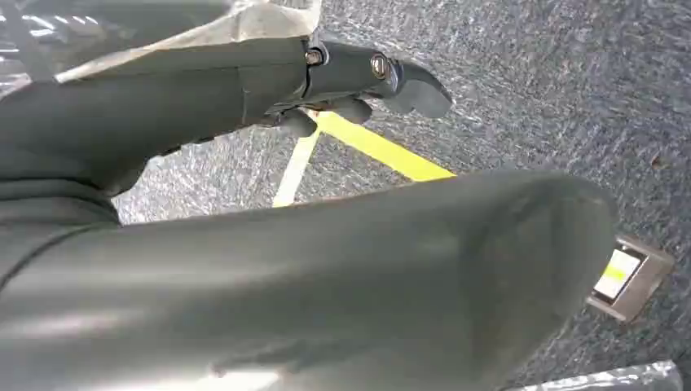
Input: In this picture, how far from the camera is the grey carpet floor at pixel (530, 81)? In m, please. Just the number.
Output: 0.547
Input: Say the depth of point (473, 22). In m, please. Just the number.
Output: 0.574
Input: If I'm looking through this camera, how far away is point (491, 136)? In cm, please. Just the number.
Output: 58.3
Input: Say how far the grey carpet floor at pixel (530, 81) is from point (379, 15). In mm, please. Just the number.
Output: 292
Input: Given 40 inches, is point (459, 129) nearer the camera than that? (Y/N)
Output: Y
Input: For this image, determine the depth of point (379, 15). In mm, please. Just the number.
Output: 639
